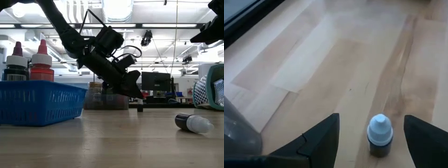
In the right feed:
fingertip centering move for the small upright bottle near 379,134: 0.2 inches to the right; 0.4 inches down
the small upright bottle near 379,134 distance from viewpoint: 4.4 inches
